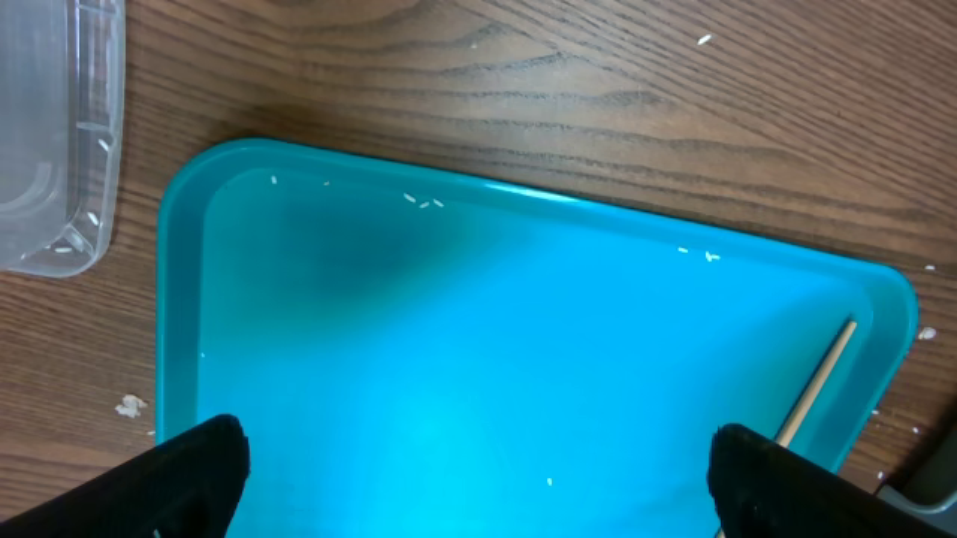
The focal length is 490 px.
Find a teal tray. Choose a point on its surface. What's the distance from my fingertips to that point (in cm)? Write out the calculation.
Where the fingertips would meet: pixel (475, 442), depth ~ 9.5 cm
Teal tray: pixel (483, 356), depth ~ 27.4 cm
Forward = object depth - fingertip depth = 27.4 - 9.5 = 17.9 cm
Right of the fingertips ~ 0.3 cm
Down from the fingertips ~ 1.5 cm
Total distance = sqrt(forward**2 + right**2 + down**2) = sqrt(17.9**2 + 0.3**2 + 1.5**2) = 18.0 cm
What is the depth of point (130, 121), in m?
0.215
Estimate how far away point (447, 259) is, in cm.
25.2
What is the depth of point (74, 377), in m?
0.255
